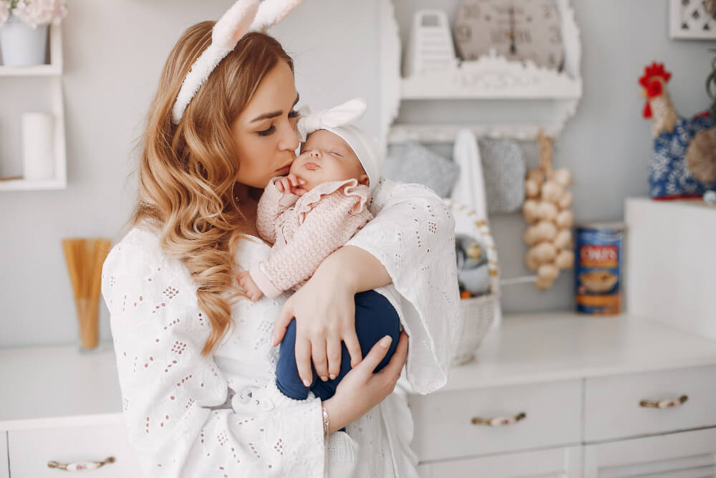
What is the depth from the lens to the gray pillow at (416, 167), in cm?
198.5
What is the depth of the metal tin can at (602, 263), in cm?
219.7
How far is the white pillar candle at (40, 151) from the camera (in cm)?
171.7
